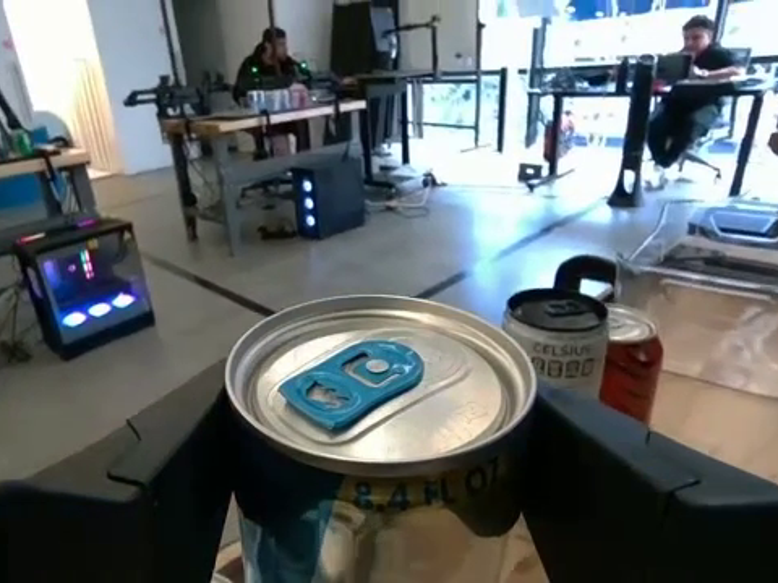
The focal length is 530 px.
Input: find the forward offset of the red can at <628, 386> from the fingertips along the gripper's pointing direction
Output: Still 19.7 cm.
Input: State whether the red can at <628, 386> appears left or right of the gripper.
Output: Easy: right.
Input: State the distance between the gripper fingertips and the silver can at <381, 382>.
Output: 2.1 cm from the fingertips.
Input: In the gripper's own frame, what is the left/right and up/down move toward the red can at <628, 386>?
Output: Move the gripper 18.2 cm to the right and 11.2 cm down.
